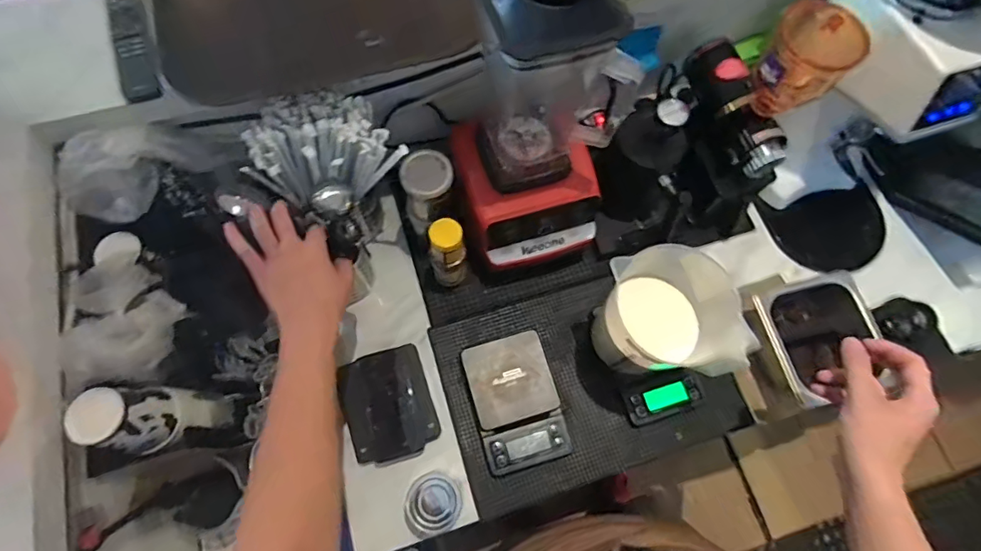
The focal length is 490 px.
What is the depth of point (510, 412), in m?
0.740
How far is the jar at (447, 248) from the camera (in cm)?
76.0
